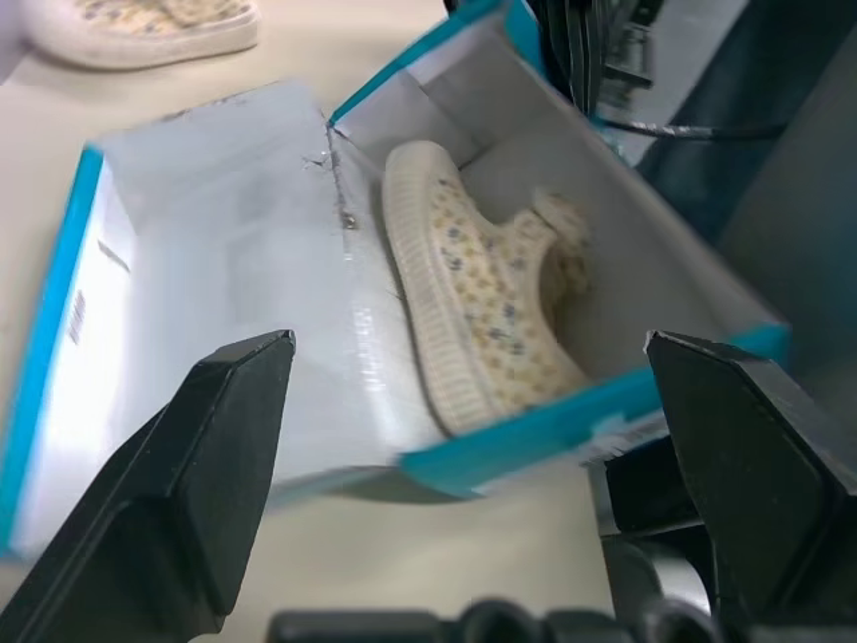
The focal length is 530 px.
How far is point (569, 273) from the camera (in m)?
0.220
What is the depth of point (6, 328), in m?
0.202
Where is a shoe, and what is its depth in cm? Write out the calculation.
Pixel: (484, 281)
Opposite edges: (405, 296), (584, 252)
Span in the image = sqrt((584 - 405)^2 + (296 - 252)^2) = 184 px
Actual span ≈ 7.8 cm
Distance from the camera = focal length * actual span / span in the image = 530 * 7.8 / 184 = 22.5 cm
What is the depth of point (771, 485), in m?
0.066
